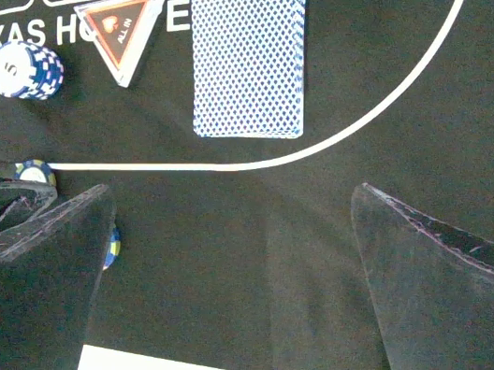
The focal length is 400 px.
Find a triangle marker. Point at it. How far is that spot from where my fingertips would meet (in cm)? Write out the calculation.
Where the fingertips would meet: pixel (230, 194), depth ≈ 14.9 cm
Triangle marker: pixel (120, 19), depth ≈ 28.0 cm
Ahead = object depth − fingertip depth = 28.0 − 14.9 = 13.1 cm
Right of the fingertips ≈ -7.8 cm
Down from the fingertips ≈ -10.7 cm
Total distance = √(ahead² + right² + down²) = √(13.1² + (-7.8)² + (-10.7)²) = 18.6 cm
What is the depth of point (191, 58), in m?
0.272
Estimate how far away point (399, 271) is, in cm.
10.6
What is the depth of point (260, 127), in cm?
23.8
